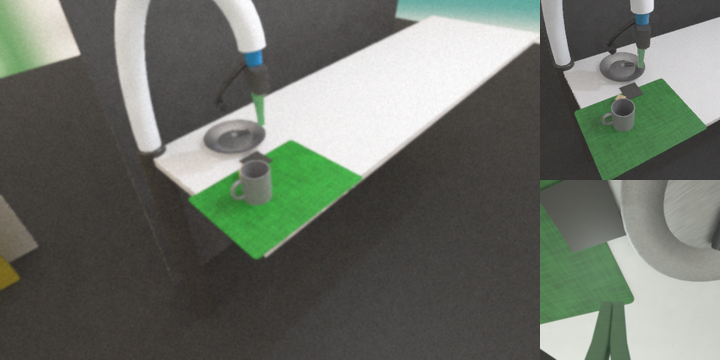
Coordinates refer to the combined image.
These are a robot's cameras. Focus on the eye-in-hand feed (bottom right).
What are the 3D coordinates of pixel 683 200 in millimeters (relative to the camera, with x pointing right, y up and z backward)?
(53, 69, -154)

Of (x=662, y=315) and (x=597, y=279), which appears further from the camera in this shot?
(x=662, y=315)

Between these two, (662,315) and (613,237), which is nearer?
(613,237)

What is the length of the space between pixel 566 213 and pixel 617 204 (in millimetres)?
54

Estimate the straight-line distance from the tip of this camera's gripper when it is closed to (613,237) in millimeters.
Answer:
91

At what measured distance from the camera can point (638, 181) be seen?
135mm

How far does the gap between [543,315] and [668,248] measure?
240mm

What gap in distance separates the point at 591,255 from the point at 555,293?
0.312 ft

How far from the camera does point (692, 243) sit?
0.602 ft

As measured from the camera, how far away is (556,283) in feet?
0.737

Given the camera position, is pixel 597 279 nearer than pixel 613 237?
No

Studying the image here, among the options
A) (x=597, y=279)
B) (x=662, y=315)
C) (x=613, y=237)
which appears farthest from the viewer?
(x=662, y=315)

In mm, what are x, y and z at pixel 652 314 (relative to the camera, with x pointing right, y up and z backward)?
(40, -79, -273)

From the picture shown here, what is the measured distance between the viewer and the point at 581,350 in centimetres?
35.6

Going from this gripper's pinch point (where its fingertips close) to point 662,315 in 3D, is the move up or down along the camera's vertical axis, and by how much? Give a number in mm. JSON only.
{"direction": "down", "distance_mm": 50}

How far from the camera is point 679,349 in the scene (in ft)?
1.159

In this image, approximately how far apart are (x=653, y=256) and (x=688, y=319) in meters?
0.166

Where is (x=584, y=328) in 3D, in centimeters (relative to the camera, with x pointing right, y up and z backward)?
(-8.8, -11.5, -30.0)

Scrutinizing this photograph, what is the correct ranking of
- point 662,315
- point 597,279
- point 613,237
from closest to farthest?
point 613,237 → point 597,279 → point 662,315

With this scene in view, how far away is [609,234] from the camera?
0.175 meters

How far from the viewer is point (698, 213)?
0.532ft

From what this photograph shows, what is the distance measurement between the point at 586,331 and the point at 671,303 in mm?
174

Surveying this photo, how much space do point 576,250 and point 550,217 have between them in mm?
45

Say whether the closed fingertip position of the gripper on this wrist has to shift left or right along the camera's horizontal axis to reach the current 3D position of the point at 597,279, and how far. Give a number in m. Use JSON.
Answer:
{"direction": "left", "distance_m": 0.035}

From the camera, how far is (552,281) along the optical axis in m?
0.221

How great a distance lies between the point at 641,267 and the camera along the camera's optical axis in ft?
0.687
